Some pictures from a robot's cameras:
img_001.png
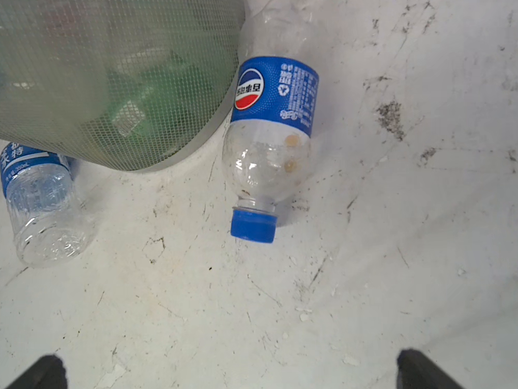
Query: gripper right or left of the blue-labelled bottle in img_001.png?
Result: right
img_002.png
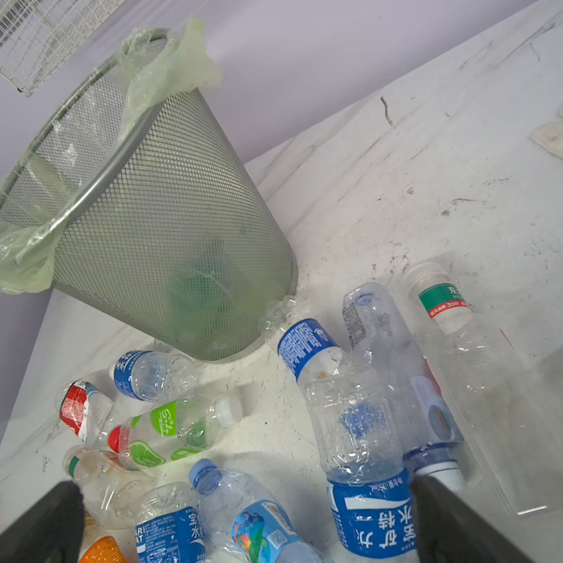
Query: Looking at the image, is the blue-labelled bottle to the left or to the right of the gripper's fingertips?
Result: right
